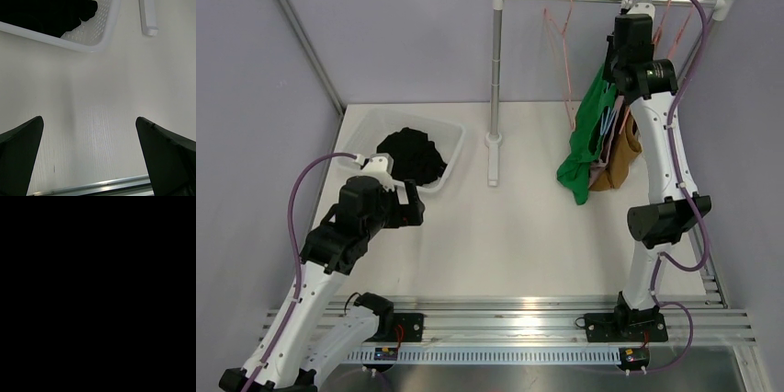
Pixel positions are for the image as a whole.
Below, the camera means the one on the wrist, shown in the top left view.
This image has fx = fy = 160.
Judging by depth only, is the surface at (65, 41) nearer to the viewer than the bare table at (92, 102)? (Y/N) Y.
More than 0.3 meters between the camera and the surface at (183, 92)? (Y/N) Y.
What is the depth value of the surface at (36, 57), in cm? 34.7 centimeters.
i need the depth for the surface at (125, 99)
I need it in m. 0.379 meters.
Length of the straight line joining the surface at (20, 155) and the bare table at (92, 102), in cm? 26.8 centimeters.
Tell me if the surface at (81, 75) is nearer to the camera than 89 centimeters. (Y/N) Y.
